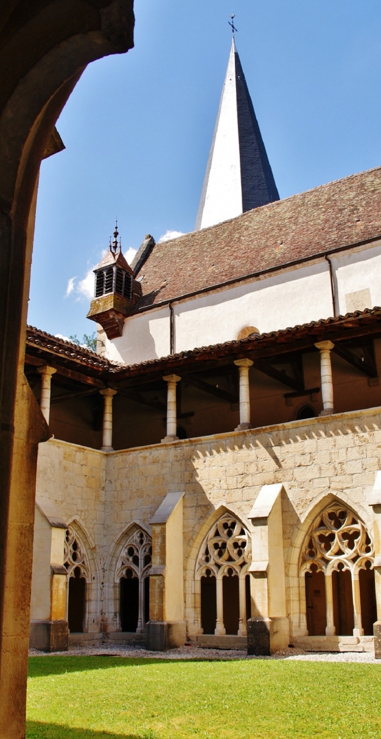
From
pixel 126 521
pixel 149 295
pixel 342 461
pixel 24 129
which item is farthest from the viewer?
pixel 149 295

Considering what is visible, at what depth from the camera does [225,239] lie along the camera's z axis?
870 inches

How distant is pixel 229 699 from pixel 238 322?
518 inches

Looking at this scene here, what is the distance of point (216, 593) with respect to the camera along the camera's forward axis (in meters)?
14.3

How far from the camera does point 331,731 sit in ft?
17.0

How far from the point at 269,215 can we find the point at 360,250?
4.90 m

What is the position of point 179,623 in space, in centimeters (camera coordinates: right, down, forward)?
(-20, 486, 1397)

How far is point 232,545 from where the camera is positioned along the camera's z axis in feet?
46.6

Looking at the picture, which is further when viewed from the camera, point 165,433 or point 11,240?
point 165,433

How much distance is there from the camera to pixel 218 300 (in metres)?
19.7

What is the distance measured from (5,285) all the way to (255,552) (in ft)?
36.4

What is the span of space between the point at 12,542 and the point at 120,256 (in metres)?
19.8

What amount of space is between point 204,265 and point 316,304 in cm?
465

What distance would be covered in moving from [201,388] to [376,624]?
6.81 metres

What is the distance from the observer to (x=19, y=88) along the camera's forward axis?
7.57 feet

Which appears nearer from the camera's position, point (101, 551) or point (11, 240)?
point (11, 240)

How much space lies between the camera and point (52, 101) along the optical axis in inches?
97.3

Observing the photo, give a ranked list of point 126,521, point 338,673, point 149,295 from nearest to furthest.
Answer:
point 338,673, point 126,521, point 149,295

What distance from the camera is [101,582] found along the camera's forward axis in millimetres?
15719

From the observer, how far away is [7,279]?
7.70 ft

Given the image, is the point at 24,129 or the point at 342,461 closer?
the point at 24,129

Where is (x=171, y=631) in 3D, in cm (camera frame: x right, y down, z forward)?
(-36, 490, 1362)

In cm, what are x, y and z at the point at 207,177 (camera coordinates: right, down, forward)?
(68, -755, 2903)
